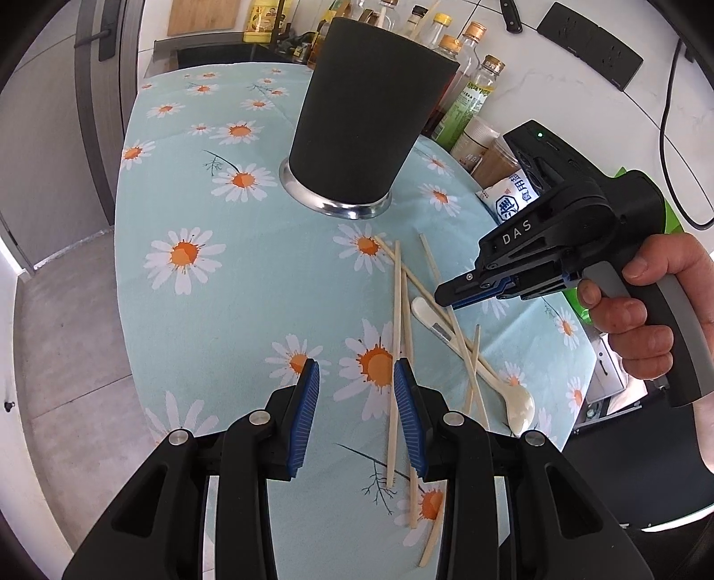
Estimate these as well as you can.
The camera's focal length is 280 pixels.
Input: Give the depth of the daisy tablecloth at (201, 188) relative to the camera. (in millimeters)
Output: approx. 207 mm
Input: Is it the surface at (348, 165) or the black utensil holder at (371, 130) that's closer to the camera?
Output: the black utensil holder at (371, 130)
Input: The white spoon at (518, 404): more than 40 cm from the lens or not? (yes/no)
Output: no
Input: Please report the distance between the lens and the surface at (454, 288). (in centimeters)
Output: approx. 20 cm
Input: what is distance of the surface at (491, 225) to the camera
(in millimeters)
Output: approx. 339 mm
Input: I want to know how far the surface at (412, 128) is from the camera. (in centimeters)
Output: approx. 19 cm
